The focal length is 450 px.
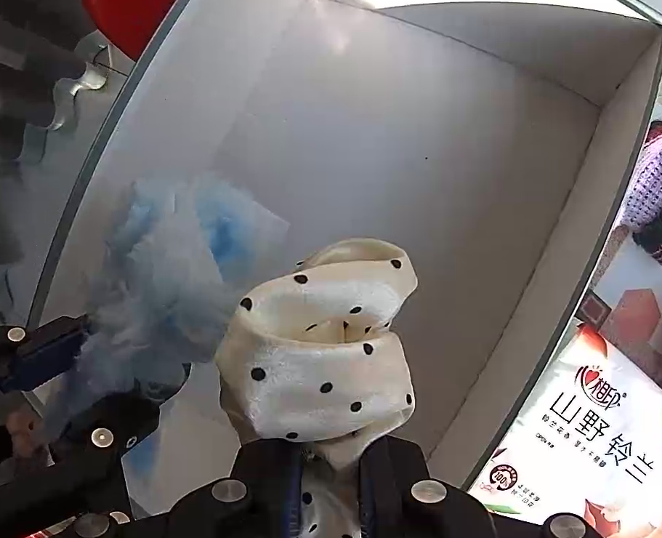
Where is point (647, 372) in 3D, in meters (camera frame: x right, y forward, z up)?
(0.183, 0.207, -0.058)

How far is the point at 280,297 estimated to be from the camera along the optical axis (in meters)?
0.098

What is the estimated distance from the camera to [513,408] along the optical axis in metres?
0.137

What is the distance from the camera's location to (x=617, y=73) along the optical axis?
0.174m

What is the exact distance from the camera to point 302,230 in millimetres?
257

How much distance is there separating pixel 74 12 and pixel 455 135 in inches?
41.61

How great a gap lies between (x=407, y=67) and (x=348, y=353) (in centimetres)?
20.9

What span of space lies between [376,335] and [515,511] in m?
0.132

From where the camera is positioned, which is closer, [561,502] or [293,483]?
[293,483]

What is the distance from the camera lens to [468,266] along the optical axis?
0.233m

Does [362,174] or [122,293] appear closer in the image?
[122,293]

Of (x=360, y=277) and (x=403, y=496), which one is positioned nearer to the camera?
(x=403, y=496)

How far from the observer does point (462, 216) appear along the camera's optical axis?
0.772 feet

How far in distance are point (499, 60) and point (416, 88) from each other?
5.4cm

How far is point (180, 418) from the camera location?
243 mm

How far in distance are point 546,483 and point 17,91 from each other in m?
1.187

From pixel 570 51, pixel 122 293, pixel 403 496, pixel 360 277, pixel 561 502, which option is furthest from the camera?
pixel 570 51

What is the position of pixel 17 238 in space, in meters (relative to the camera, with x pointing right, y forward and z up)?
(-0.911, 1.074, 0.098)

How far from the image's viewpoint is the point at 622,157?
14.0 cm

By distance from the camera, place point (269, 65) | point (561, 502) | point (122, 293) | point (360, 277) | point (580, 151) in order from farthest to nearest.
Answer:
point (269, 65) → point (580, 151) → point (561, 502) → point (122, 293) → point (360, 277)

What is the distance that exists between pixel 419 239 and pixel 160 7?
0.490m

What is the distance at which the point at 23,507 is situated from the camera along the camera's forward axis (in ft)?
0.238

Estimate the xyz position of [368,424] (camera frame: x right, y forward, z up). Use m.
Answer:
(0.009, 0.097, -0.035)
